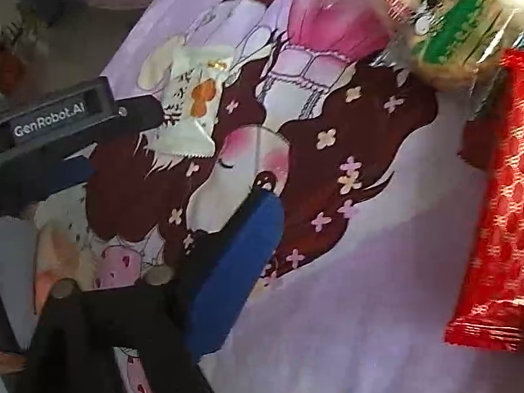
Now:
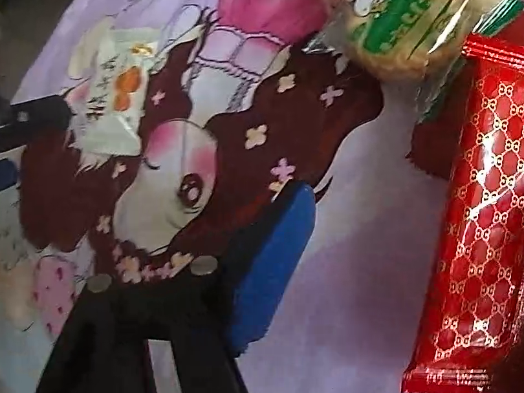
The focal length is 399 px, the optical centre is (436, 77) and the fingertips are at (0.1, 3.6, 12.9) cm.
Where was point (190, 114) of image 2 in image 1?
[264, 120]
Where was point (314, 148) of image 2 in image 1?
[377, 148]
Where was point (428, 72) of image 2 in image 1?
[478, 79]
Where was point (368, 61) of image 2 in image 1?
[427, 72]
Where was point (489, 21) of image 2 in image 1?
out of view
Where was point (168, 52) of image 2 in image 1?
[241, 67]
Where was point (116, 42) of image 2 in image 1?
[190, 57]
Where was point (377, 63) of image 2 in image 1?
[435, 73]
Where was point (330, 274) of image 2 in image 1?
[389, 251]
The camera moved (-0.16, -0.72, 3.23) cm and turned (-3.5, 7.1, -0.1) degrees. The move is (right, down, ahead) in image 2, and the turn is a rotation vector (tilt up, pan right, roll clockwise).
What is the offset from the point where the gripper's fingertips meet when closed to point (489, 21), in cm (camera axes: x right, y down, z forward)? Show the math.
Match in image 1: out of view, so can't triangulate
Depth by eye: about 15.5 cm
Right of the camera = (x - centre x) * depth / focal length = (489 - 436) * 15.5 / 399 = 2.1 cm
Down from the camera = (y - centre y) * depth / focal length = (21 - 77) * 15.5 / 399 = -2.2 cm
Offset = (right, down, depth) - fingertips = (2.1, -2.2, 15.5) - (0.1, 3.6, 12.9) = (2.0, -5.8, 2.6) cm
Between the fingers? no
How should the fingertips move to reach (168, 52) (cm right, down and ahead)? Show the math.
Match in image 1: (241, 67)
Lens distortion: too large to triangulate
Depth by eye: about 21.9 cm
Right of the camera: about -17.6 cm
Down from the camera: about -1.7 cm
Offset = (right, down, depth) - fingertips = (-17.6, -1.7, 21.9) - (0.1, 3.6, 12.9) = (-17.7, -5.3, 9.0) cm
Between the fingers? no
